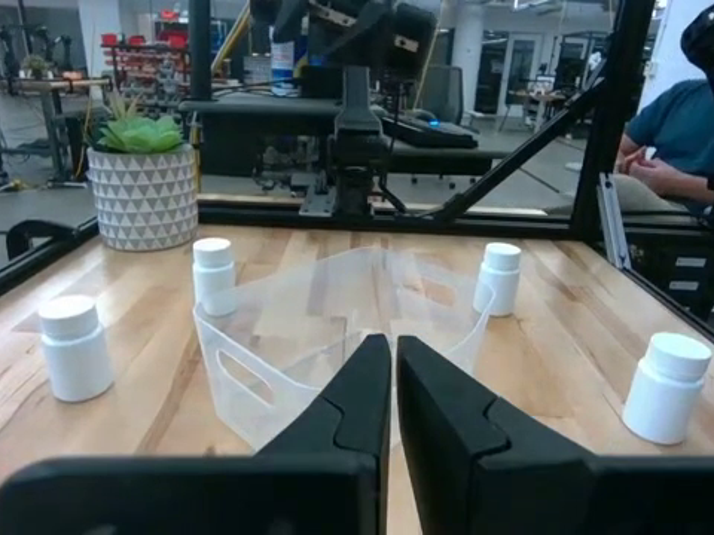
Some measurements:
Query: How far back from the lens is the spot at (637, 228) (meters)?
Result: 0.792 meters
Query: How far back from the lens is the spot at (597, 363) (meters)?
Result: 0.435 meters
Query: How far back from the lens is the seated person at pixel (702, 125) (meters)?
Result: 1.186 meters
